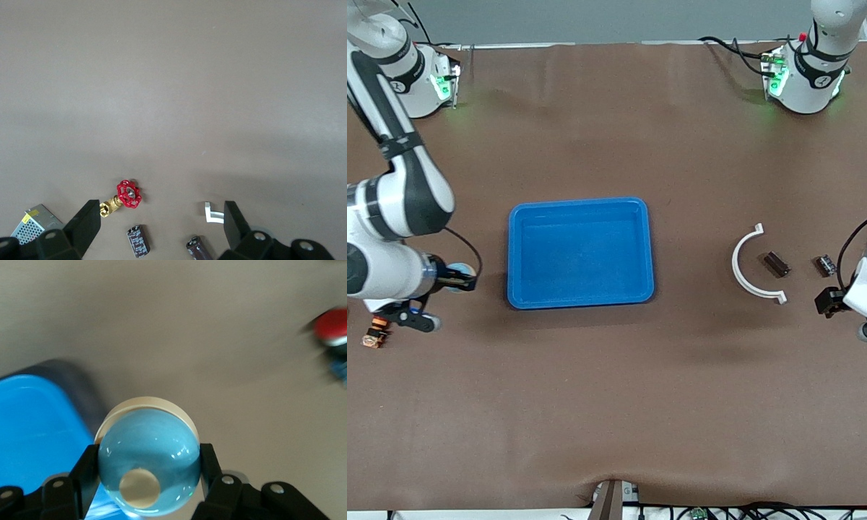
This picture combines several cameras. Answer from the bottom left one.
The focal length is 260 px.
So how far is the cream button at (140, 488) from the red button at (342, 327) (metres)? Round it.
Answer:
0.22 m or so.
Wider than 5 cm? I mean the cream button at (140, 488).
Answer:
No.
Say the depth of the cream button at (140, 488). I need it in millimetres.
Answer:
Approximately 122 mm.
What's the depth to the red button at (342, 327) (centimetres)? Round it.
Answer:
I'd estimate 22 cm.
